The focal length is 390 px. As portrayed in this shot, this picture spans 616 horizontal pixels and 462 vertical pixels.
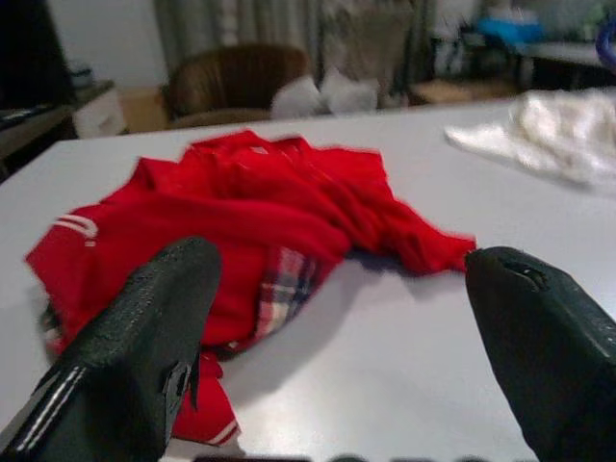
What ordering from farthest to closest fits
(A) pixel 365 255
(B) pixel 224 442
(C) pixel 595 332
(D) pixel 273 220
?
(A) pixel 365 255 → (D) pixel 273 220 → (B) pixel 224 442 → (C) pixel 595 332

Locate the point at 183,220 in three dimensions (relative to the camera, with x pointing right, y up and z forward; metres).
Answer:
(-0.076, 0.009, 0.229)

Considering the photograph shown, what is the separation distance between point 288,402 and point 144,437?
178 mm

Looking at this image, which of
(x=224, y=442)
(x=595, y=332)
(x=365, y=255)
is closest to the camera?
(x=595, y=332)

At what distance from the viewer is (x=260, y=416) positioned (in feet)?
0.738

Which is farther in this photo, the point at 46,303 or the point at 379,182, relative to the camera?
the point at 379,182

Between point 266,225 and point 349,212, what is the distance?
0.294 feet

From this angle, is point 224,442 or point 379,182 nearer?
point 224,442

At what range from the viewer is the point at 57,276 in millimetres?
235

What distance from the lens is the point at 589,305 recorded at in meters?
0.067

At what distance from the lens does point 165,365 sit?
70 millimetres

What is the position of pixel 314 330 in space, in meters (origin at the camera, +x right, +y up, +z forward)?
(0.001, -0.068, 0.281)

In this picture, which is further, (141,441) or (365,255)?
(365,255)

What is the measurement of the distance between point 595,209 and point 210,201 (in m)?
0.402

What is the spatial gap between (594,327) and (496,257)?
1.04 inches

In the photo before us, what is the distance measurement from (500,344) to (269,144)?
0.350 meters

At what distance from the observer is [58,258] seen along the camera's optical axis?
23.9 centimetres

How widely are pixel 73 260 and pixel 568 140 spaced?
1.877 feet

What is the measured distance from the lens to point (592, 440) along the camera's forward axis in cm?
6.1

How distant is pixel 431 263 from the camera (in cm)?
30.6

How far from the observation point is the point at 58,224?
0.831ft

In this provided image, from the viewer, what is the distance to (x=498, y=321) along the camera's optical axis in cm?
8.5

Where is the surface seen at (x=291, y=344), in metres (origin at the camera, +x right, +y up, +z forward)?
(-0.015, -0.075, 0.271)
